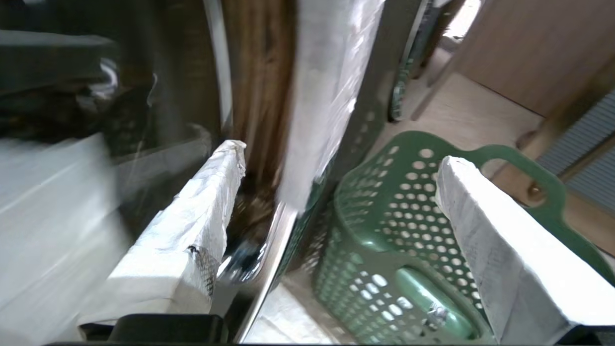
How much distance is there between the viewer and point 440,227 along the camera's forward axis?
0.561 meters

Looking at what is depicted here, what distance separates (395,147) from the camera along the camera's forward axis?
538 mm

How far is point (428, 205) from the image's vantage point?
55.6 centimetres

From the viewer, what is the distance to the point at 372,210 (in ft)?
2.072

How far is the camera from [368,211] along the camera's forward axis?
634mm
